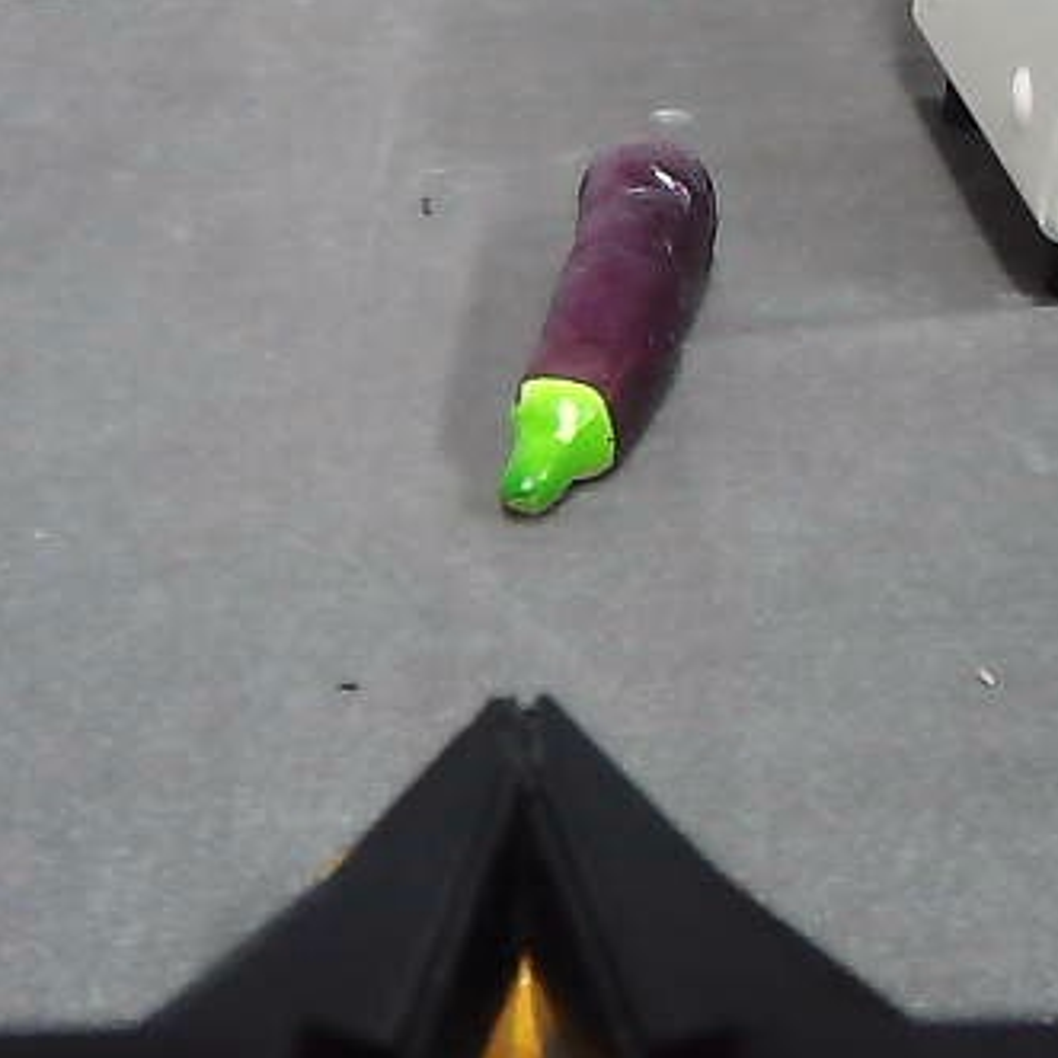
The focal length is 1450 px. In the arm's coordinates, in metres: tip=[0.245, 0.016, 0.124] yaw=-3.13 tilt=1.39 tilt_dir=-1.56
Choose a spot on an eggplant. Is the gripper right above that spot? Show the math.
Eggplant: pixel (640, 257)
Spot straight below the gripper: below the picture
Gap right in the picture ≈ 0.033 m
Gap up in the picture ≈ 0.283 m
Picture right, in the arm's axes = (cos(yaw), sin(yaw)) = (cos(-3.13), sin(-3.13)) = (-1.000, -0.012)
Picture up, in the arm's axes = (-sin(yaw), cos(yaw)) = (0.012, -1.000)
Move = gap right × picture right + gap up × picture up = 0.033 × (-1.000, -0.012) + 0.283 × (0.012, -1.000) = (-0.030, -0.283) m
New position = tip + move = (0.245, 0.016) + (-0.030, -0.283) = (0.215, -0.267) m
Distance to move = √((-0.030)² + (-0.283)²) = 0.285 m
Lined up (within 0.02 m)? 0.285 ≥ 0.02, so no
